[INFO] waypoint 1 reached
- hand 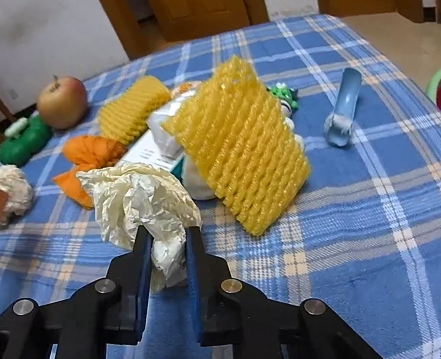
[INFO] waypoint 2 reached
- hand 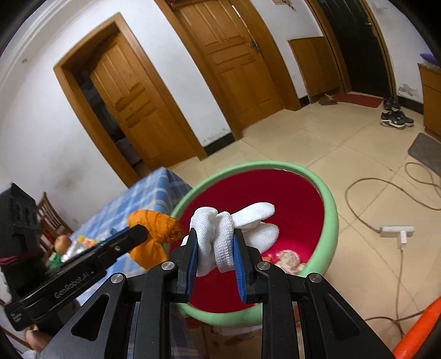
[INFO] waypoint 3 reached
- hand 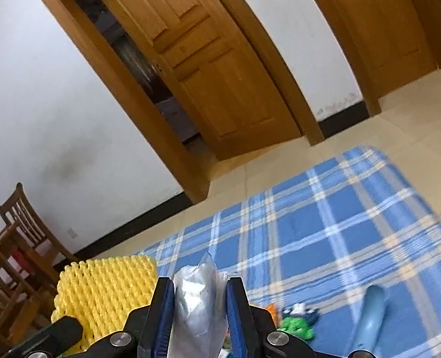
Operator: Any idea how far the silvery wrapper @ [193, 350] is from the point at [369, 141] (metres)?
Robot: About 1.560 m
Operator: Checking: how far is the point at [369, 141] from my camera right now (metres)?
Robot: About 1.383 m
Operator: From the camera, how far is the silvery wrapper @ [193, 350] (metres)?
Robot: About 0.099 m
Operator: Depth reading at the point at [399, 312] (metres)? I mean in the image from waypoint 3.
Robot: About 0.153 m
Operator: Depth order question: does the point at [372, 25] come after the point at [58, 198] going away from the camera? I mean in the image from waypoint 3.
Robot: Nope
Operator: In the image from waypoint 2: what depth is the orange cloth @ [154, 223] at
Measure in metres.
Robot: About 0.160 m
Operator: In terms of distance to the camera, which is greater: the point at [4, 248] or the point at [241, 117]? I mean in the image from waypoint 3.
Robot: The point at [241, 117]
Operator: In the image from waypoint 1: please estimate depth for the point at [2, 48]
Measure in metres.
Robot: About 1.356 m
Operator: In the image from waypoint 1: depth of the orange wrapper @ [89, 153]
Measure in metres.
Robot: About 0.201 m
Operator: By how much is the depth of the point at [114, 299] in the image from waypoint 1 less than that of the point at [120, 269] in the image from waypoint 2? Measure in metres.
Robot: 0.138 m
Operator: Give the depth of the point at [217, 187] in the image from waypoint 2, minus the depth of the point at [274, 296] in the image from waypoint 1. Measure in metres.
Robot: 0.182 m
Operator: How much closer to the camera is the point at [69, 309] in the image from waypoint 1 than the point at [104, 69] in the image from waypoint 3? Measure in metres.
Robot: 1.479 m
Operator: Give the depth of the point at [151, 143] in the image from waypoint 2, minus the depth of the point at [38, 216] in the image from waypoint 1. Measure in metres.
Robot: 1.826 m
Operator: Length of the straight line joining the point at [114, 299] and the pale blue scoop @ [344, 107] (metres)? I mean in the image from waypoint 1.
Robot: About 0.198 m
